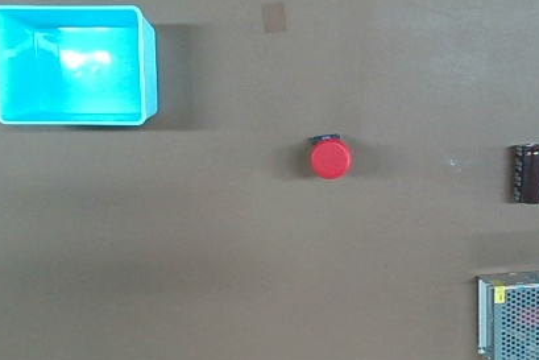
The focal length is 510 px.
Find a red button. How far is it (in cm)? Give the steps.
Pixel: (330, 154)
Opposite edges: (310, 158), (351, 158)
Size in pixels = 351 − 310 = 41 px
Physical size ≈ 3.9 cm
Distance from the camera = focal length × physical size ÷ size in pixels = 510 × 3.9 ÷ 41 = 48.5 cm
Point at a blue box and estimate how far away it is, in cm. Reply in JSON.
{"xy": [69, 65], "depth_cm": 54.1}
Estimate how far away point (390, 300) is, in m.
0.585
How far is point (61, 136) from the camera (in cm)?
55.6
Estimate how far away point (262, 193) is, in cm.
56.4
